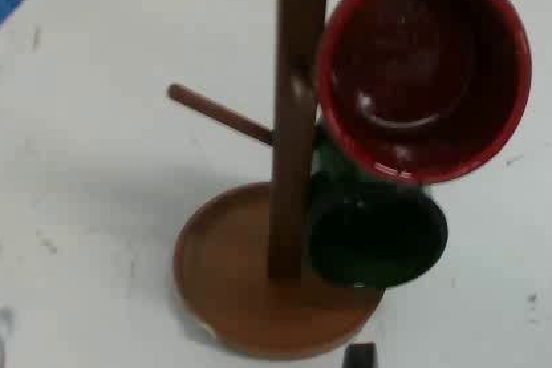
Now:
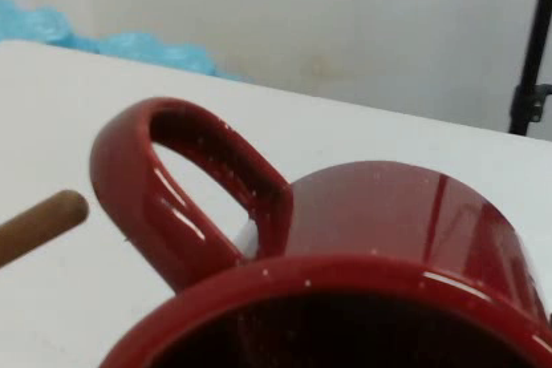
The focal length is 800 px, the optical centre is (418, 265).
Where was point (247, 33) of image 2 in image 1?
out of view
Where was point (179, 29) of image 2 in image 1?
out of view
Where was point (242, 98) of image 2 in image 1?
out of view
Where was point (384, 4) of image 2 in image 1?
out of view
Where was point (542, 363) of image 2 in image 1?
moved
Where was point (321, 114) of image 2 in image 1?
out of view
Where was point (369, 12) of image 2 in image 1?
out of view
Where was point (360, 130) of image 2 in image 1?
out of view
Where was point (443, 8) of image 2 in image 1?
out of view
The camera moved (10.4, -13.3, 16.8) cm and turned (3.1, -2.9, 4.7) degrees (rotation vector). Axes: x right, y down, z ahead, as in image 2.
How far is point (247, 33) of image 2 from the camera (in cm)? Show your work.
Match in image 1: out of view, so can't triangulate
Estimated depth ≈ 112.2 cm
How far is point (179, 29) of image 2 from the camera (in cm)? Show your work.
Match in image 1: out of view, so can't triangulate
Estimated depth ≈ 113.1 cm
